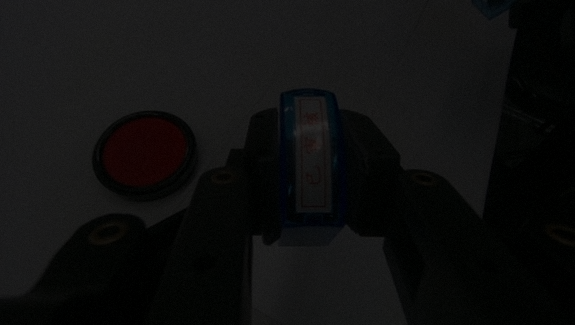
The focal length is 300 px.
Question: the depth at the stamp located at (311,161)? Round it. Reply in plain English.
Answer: I'd say 10 cm.

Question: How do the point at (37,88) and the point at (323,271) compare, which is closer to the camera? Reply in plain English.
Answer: The point at (323,271) is nearer the lens.

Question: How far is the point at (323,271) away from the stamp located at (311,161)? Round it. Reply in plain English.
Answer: That's roughly 12 cm.

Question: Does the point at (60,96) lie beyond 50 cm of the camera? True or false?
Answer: False

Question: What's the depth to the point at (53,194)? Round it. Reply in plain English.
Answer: I'd estimate 20 cm.

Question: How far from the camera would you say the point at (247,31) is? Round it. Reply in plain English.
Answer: The camera is 29 cm from the point at (247,31).

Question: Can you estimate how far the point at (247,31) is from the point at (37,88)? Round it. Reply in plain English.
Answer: My estimate is 18 cm.

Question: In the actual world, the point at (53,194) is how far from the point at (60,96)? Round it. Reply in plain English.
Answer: About 9 cm.

